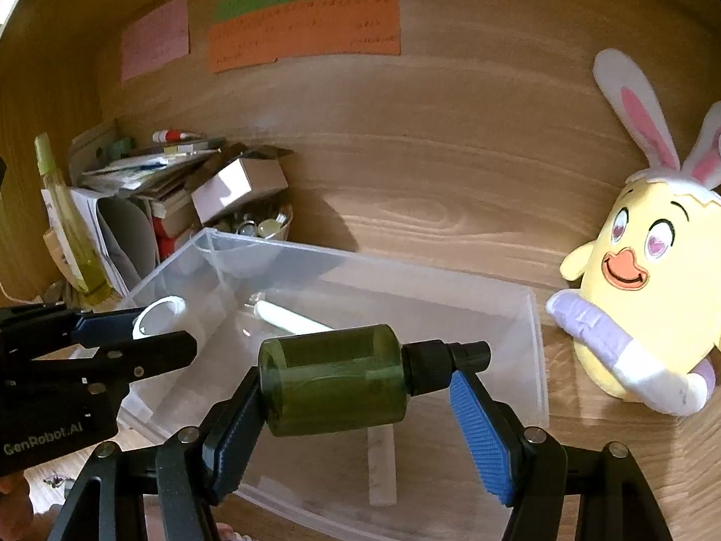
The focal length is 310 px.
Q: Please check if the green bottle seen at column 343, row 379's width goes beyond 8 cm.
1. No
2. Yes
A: 1
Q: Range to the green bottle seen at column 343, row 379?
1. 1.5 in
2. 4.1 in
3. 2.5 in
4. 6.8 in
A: 2
